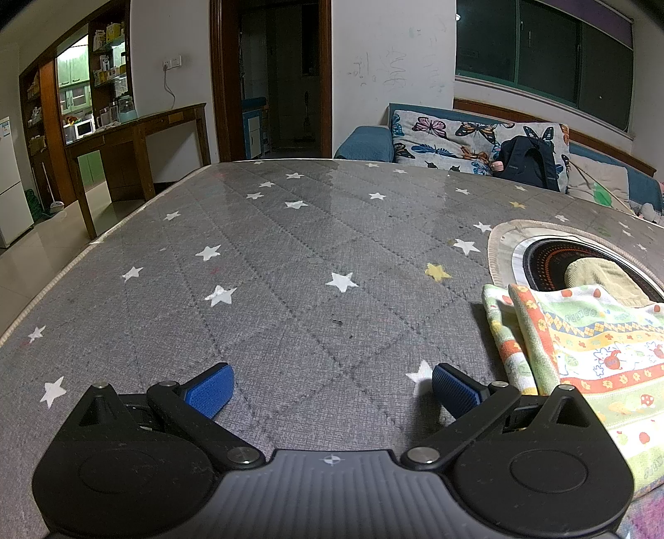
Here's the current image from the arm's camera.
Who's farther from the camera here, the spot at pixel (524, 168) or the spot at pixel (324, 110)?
The spot at pixel (324, 110) is the farther one.

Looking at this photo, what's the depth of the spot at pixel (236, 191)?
Roughly 0.40 m from the viewpoint.

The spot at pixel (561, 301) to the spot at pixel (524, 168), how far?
Around 1.43 m, point to point.

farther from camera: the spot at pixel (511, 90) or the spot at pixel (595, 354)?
Looks like the spot at pixel (511, 90).

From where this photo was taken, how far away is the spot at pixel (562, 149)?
Estimated at 1.37 m.

